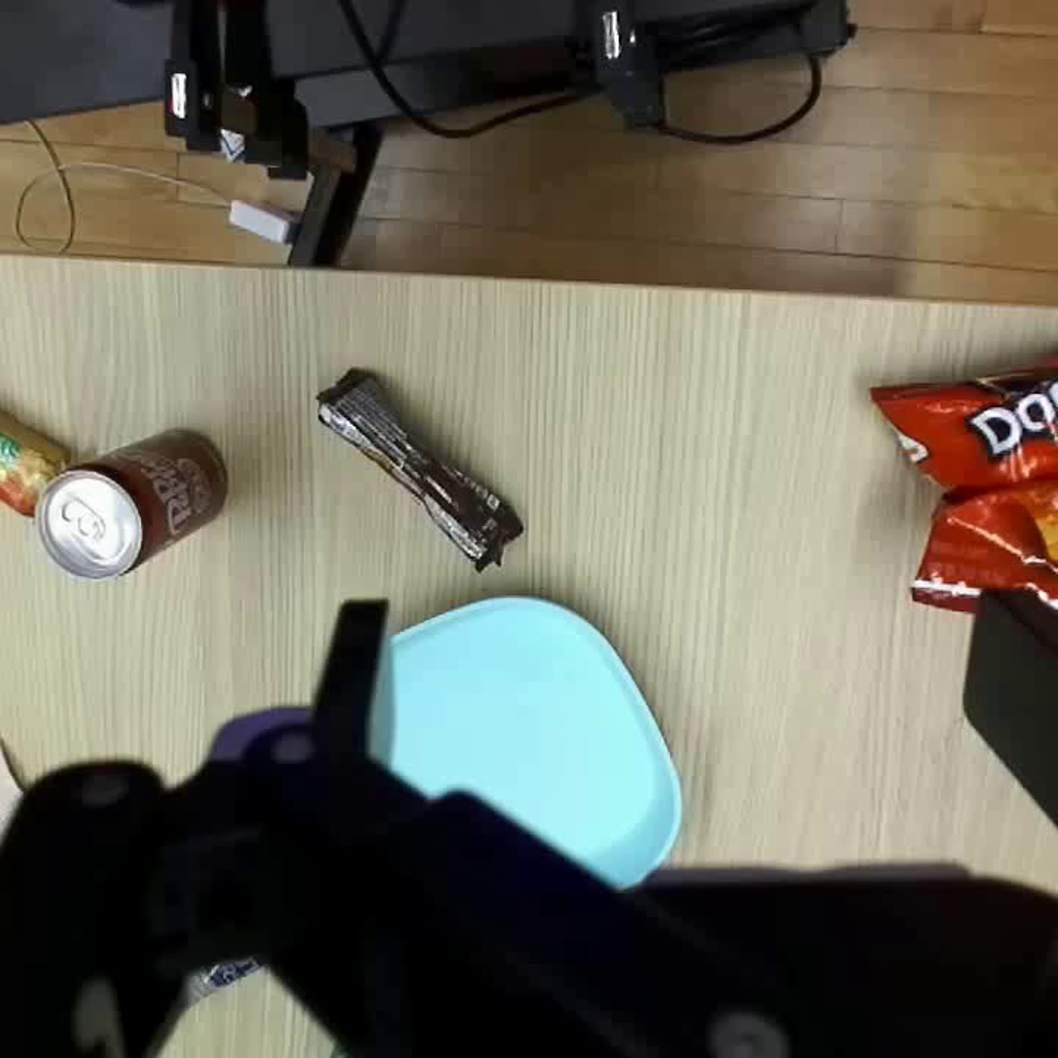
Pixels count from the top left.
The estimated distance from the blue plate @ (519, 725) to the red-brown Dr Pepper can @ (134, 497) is 24.8 centimetres.
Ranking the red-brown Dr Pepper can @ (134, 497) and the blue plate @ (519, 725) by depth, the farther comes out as the blue plate.
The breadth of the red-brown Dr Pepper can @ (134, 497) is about 5.2 centimetres.
